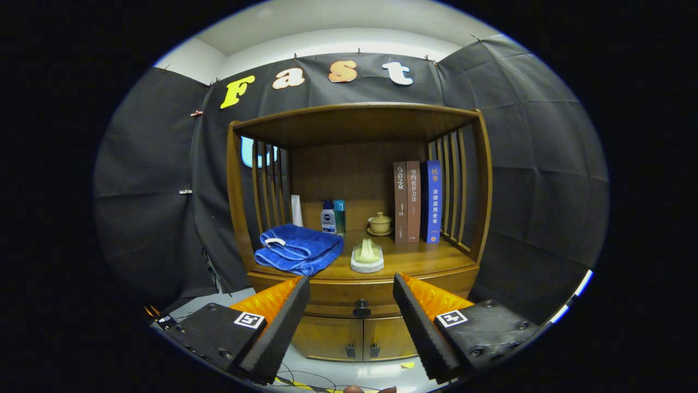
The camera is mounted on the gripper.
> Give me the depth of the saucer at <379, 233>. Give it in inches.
22.5 in
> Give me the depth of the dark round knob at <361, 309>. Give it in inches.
11.3 in
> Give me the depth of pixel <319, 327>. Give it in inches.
13.4 in
